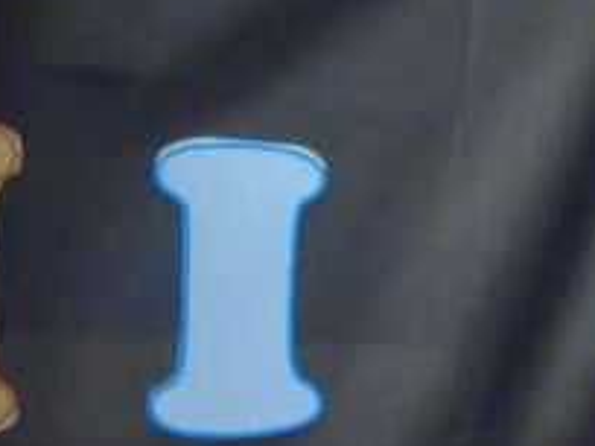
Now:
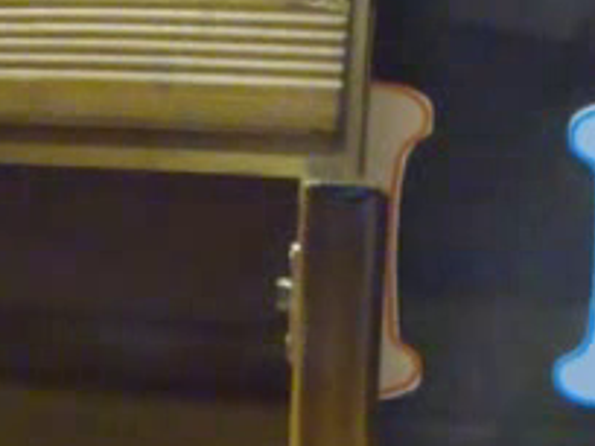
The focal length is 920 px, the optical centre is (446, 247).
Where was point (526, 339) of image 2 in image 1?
[120, 372]
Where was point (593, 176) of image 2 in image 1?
[180, 211]
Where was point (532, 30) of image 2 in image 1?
[124, 67]
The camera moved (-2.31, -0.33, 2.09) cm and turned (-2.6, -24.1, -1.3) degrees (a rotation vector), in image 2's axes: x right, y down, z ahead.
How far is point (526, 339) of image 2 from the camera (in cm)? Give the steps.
Match in image 1: (120, 372)
Lens distortion: too large to triangulate
Depth by eye ≈ 74.2 cm
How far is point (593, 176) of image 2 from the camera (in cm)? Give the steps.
Match in image 1: (180, 211)
Lens distortion: too large to triangulate
Depth by eye ≈ 73.0 cm
